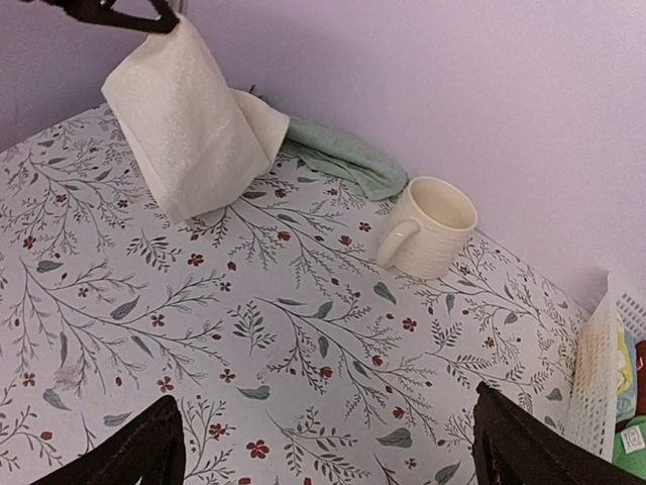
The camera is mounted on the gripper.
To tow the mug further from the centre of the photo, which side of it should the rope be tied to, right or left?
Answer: Right
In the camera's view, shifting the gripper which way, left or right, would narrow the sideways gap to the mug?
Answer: Right
